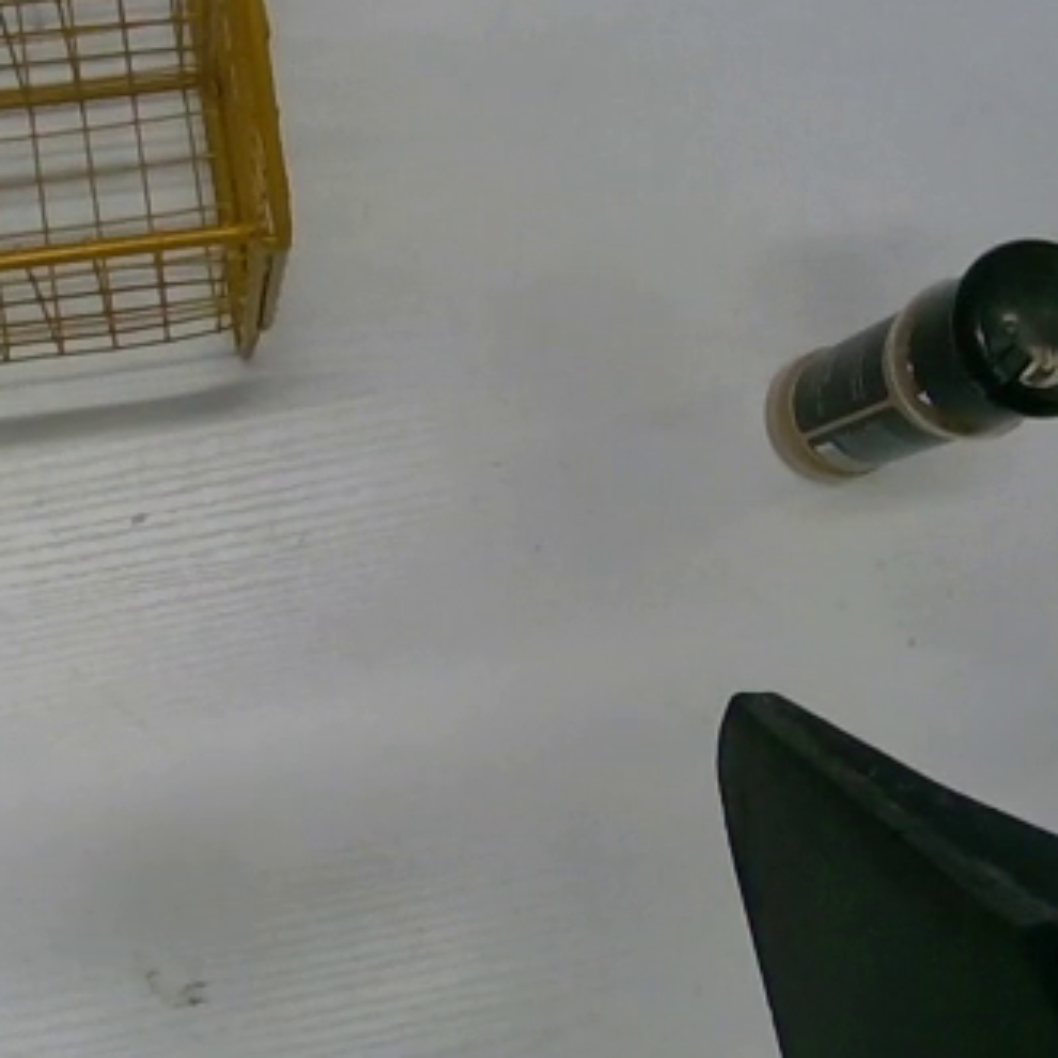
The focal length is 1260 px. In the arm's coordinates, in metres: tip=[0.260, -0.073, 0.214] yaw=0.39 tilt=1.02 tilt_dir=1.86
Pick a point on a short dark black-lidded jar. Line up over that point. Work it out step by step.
Short dark black-lidded jar: pixel (1001, 344)
Going straight down, the gripper lands at: (259, 724)
Gap right in the image ~ 0.154 m
Gap up in the image ~ 0.083 m
Image right, in the arm's axes = (cos(yaw), sin(yaw)) = (cos(0.39), sin(0.39)) = (0.925, 0.380)
Image up, in the arm's axes = (-sin(yaw), cos(yaw)) = (-0.380, 0.925)
Move = gap right * image right + gap up * image up = 0.154 * (0.925, 0.380) + 0.083 * (-0.380, 0.925) = (0.111, 0.135) m
Target = tip + move = (0.260, -0.073) + (0.111, 0.135) = (0.371, 0.062) m
Length of the move = sqrt(0.111**2 + 0.135**2) = 0.175 m
Lined up already (within 0.02 m)? 0.175 >= 0.02, so no
